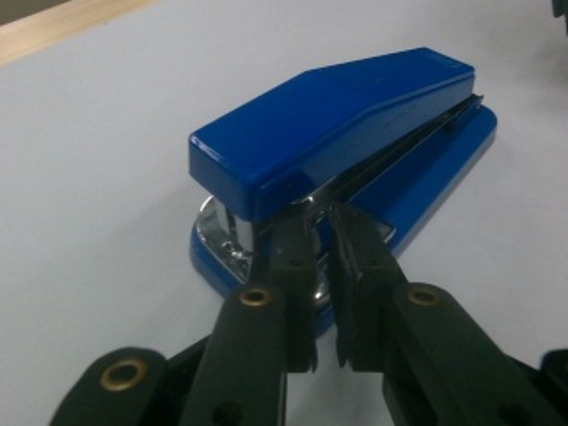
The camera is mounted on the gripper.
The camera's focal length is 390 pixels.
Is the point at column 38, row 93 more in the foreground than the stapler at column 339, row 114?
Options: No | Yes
No
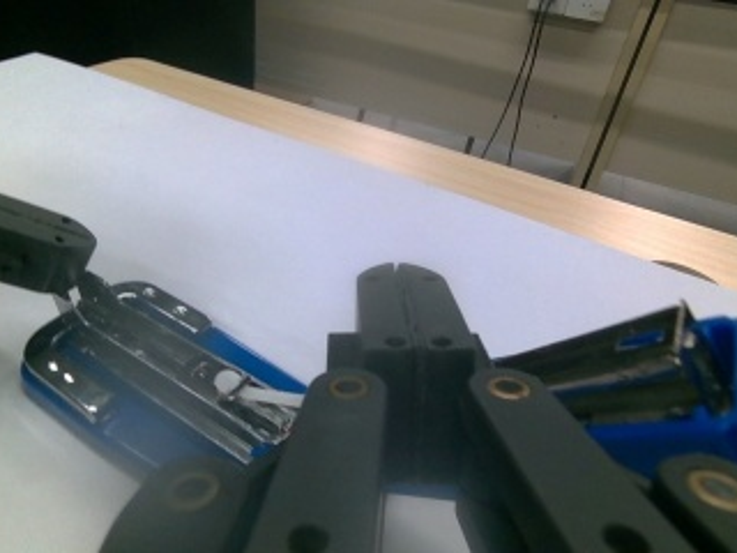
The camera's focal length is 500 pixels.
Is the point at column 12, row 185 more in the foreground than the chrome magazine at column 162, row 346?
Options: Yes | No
No
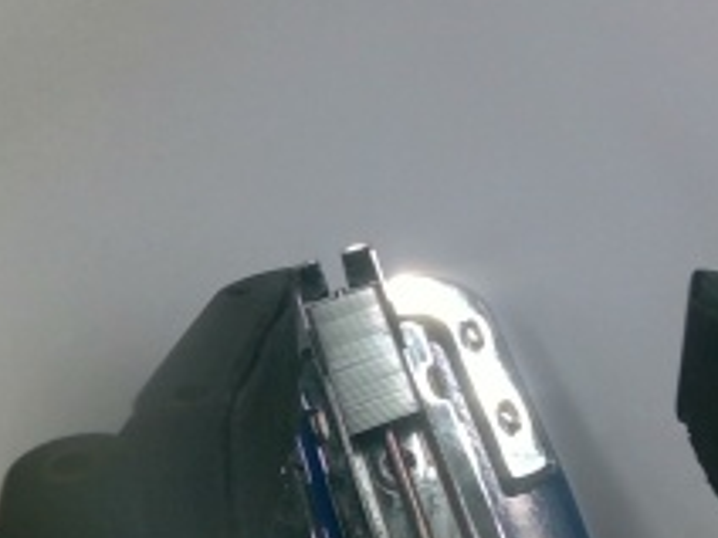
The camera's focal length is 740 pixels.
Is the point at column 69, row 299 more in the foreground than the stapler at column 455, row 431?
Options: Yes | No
No
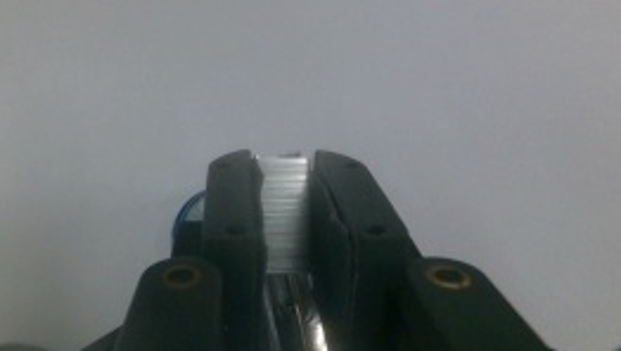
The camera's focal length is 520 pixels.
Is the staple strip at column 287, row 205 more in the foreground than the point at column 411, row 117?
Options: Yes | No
Yes
